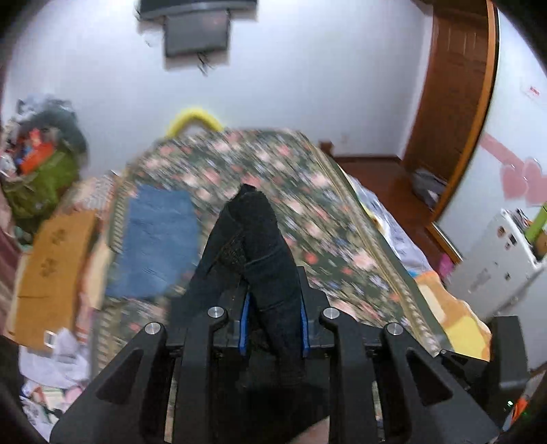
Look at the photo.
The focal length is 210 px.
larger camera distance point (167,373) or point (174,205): point (174,205)
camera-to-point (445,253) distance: 110.0 cm
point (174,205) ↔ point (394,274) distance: 58.9 cm
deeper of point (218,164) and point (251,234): point (218,164)
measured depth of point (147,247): 44.3 cm
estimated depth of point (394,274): 41.9 cm
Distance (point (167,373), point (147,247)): 47.7 cm
